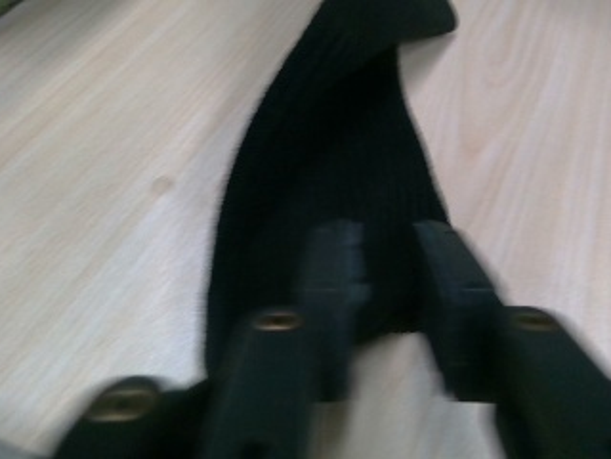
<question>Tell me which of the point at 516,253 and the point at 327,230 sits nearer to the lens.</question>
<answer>The point at 327,230.</answer>
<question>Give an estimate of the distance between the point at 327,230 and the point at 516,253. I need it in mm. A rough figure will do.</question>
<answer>70 millimetres.</answer>
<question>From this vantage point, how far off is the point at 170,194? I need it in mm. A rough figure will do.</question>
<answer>121 millimetres.</answer>
